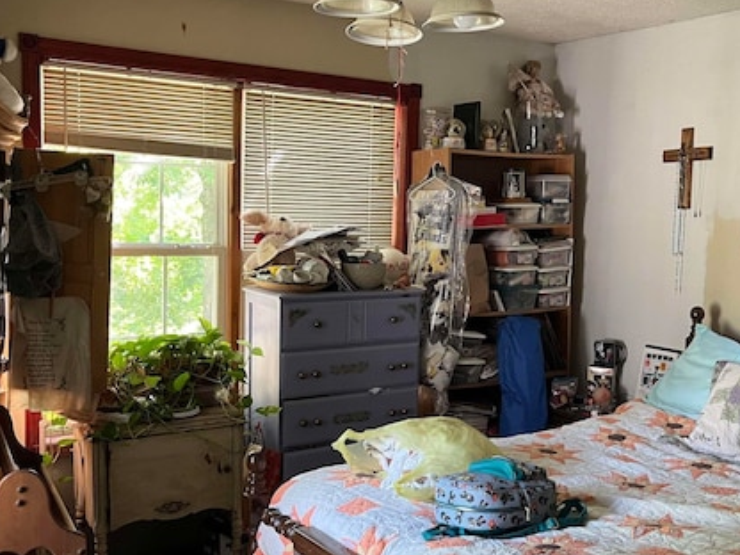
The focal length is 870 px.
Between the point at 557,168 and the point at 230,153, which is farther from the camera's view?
the point at 557,168

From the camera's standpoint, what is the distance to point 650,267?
425 centimetres

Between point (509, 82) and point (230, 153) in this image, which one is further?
point (509, 82)

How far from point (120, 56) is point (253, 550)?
203 cm

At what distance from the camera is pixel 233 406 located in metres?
3.54

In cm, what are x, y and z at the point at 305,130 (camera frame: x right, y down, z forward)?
(-30, -69, 409)

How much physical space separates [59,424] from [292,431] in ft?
3.00

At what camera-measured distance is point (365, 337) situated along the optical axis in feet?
12.2

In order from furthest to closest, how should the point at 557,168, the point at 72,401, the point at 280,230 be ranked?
the point at 557,168, the point at 280,230, the point at 72,401

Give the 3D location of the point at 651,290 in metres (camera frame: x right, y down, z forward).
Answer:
(1.40, 0.07, 4.24)

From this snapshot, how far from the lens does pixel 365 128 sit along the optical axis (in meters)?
4.29

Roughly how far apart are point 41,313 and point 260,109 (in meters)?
1.35

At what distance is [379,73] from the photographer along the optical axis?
4.27 metres

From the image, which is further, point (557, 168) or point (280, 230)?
point (557, 168)

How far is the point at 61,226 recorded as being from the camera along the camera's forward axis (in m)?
3.26

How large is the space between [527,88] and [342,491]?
106 inches

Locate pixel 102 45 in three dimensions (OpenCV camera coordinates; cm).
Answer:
(-106, -92, 352)

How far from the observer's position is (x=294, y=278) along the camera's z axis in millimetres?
3583

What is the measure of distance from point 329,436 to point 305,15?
1906mm

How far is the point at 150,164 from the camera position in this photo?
148 inches

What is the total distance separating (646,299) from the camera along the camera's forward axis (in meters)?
4.28

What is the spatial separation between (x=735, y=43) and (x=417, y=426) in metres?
2.43

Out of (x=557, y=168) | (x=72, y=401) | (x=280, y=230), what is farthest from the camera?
(x=557, y=168)
